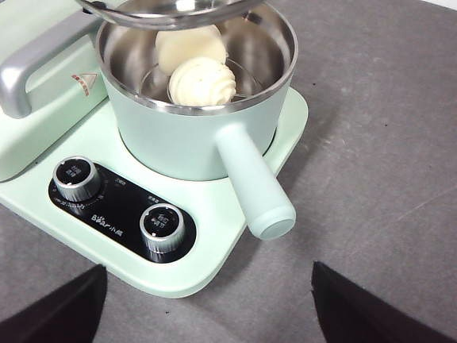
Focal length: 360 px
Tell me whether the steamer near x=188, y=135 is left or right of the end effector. left
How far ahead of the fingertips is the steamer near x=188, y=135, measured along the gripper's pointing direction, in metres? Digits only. 0.154
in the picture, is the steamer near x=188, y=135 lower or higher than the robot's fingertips higher
